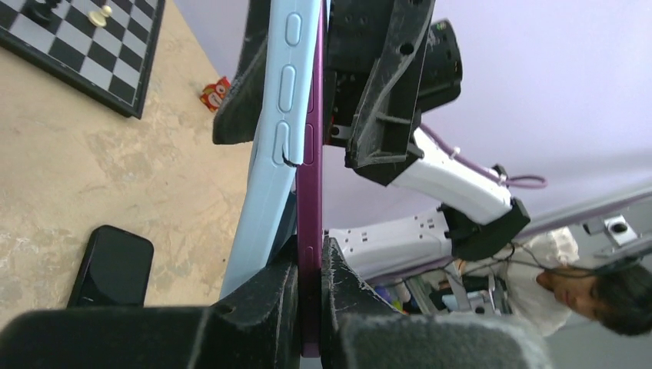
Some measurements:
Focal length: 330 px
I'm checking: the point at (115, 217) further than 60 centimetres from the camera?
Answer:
no
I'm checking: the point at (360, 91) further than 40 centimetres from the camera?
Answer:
no
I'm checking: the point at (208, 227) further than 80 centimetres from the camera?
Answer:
no
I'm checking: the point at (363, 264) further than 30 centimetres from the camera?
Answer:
yes
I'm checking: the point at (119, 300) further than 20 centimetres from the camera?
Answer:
yes
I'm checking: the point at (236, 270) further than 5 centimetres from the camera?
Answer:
yes
